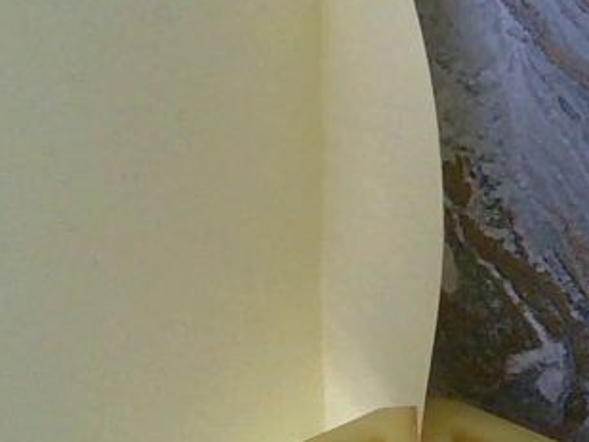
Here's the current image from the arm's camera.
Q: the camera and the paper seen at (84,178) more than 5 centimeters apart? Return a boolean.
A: true
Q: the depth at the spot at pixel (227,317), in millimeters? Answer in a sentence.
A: From the lens, the spot at pixel (227,317) is about 111 millimeters away.
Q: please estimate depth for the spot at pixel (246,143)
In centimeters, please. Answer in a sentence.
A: The depth of the spot at pixel (246,143) is 10.2 centimeters.
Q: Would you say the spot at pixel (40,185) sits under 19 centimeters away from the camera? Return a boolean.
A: true
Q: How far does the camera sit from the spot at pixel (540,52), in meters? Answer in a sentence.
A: In this image, the depth of the spot at pixel (540,52) is roughly 0.074 meters.
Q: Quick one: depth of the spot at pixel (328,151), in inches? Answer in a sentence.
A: The depth of the spot at pixel (328,151) is 3.9 inches.
